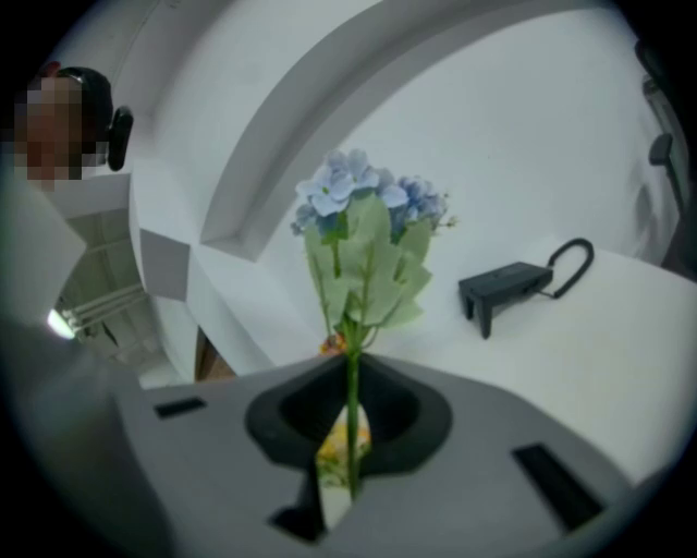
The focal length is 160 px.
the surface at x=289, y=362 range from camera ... 45.3cm
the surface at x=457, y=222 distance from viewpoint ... 34.4cm
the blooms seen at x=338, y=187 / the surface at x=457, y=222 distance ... 36.0cm
